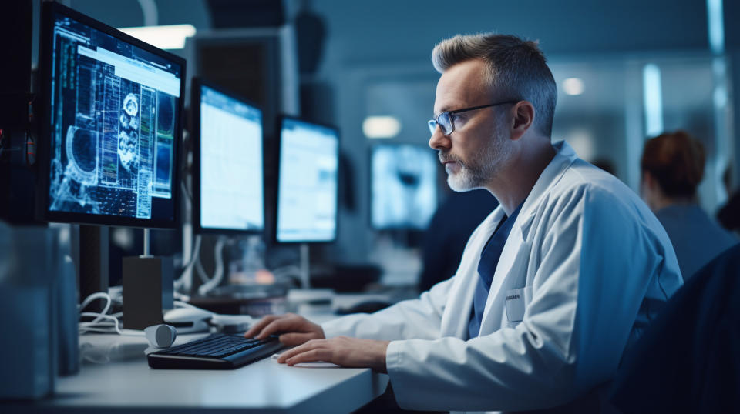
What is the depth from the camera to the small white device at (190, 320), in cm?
147.4
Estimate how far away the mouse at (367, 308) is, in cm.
184.2
